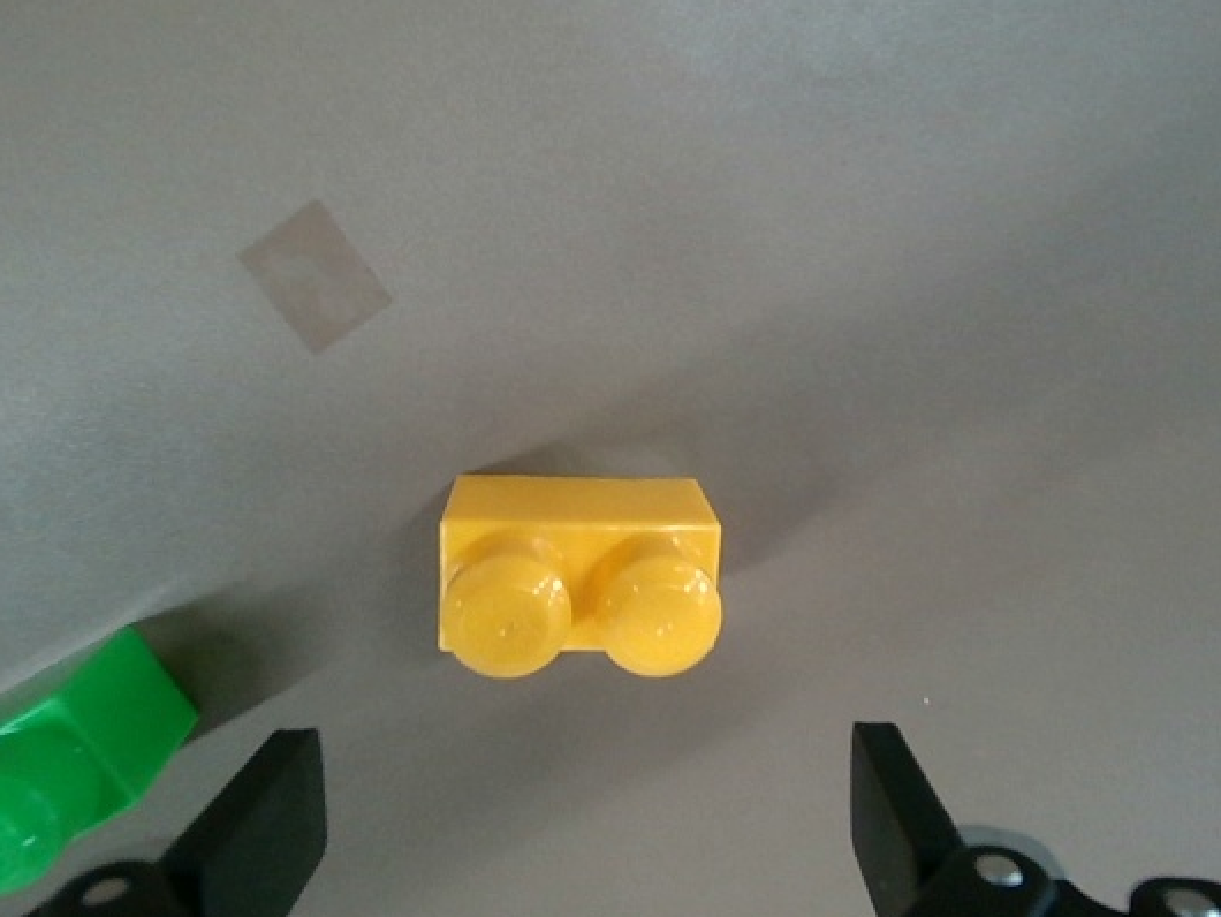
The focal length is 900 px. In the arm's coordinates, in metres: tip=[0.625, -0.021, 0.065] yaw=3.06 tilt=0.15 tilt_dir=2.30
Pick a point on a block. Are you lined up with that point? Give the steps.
Block: pixel (556, 563)
Spot straight below the gripper: (583, 648)
Gap right in the picture: about -0.006 m
Gap up in the picture: about 0.023 m
Picture right, in the arm's axes = (cos(yaw), sin(yaw)) = (cos(3.06), sin(3.06)) = (-0.997, 0.082)
Picture up, in the arm's axes = (-sin(yaw), cos(yaw)) = (-0.082, -0.997)
Move = gap right * picture right + gap up * picture up = -0.006 * (-0.997, 0.082) + 0.023 * (-0.082, -0.997) = (0.004, -0.023) m
New position = tip + move = (0.625, -0.021) + (0.004, -0.023) = (0.629, -0.044) m
Distance to move = sqrt(0.004^2 + (-0.023)^2) = 0.023 m
Lined up (within 0.02 m)? 0.023 >= 0.02, so no
